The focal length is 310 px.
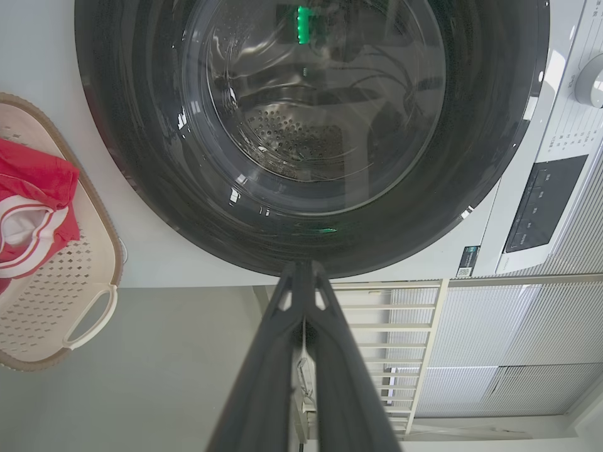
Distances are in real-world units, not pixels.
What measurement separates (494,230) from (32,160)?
652 millimetres

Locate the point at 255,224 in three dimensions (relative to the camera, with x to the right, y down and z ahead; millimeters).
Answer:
(-72, -2, 480)

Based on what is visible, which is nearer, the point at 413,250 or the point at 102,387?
the point at 413,250

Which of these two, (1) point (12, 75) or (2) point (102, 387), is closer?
(1) point (12, 75)

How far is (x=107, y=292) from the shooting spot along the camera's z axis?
52.5cm

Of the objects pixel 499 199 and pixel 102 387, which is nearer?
pixel 499 199

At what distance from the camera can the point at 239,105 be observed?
0.428 m

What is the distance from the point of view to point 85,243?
0.501m

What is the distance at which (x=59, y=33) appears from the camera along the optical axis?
383mm

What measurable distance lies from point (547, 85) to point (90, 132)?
59.6cm

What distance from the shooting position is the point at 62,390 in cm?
53.9

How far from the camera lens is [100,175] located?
45.9 centimetres

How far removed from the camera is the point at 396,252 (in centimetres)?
44.9

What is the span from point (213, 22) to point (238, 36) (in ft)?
0.104

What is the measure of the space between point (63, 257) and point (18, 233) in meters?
0.141

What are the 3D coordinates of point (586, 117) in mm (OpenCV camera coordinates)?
(354, -136, 364)

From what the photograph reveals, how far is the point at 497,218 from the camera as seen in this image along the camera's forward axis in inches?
17.58

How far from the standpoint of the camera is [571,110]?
1.185 feet

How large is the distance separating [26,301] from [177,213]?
28.4 cm

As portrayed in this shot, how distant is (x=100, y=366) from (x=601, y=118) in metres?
0.959

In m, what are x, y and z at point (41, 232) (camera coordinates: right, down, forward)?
(-0.349, 0.008, 0.399)
